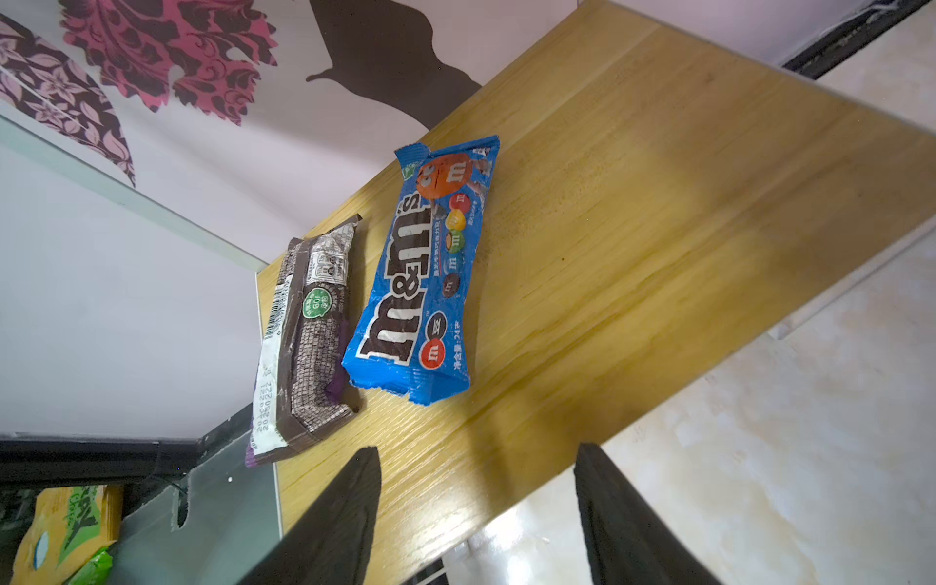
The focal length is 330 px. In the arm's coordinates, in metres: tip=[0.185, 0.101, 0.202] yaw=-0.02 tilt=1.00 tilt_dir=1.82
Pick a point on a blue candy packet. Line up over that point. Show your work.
Blue candy packet: at (404, 356)
Going straight down, the gripper lands at: (507, 466)
Gap right in the picture ≈ -0.039 m
Gap up in the picture ≈ 0.040 m
Picture right, in the arm's axes = (cos(yaw), sin(yaw)) = (cos(-0.02), sin(-0.02)) = (1.000, -0.020)
Picture up, in the arm's axes = (-sin(yaw), cos(yaw)) = (0.020, 1.000)
Move = gap right · picture right + gap up · picture up = -0.039 · (1.000, -0.020) + 0.040 · (0.020, 1.000) = (-0.038, 0.041) m
Target = tip + move = (0.185, 0.101) + (-0.038, 0.041) = (0.147, 0.142) m
Distance to move = √((-0.038)² + 0.041²) = 0.056 m
Lined up to begin with (within 0.02 m)? 0.056 ≥ 0.02, so no
